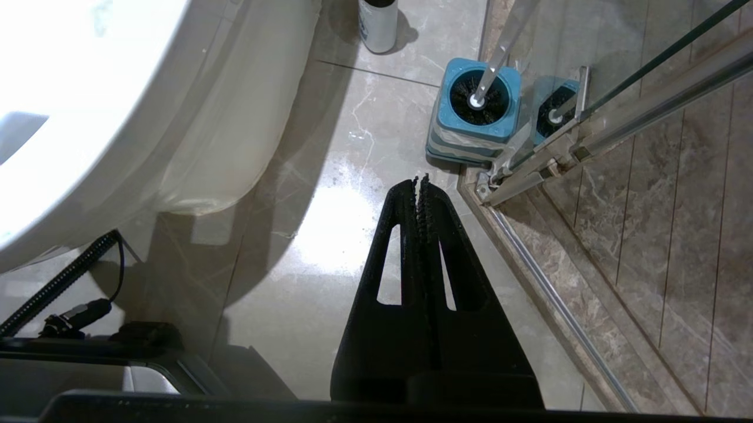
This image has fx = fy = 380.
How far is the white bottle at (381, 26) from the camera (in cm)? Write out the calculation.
Actual span ≈ 5.8 cm
Opposite edges: (359, 26), (396, 26)
Span in the image = 396 - 359 = 37 px
Distance from the camera = focal length * actual span / span in the image = 380 * 5.8 / 37 = 59.6 cm
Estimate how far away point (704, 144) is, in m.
0.614
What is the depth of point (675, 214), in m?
0.590
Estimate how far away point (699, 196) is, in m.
0.597
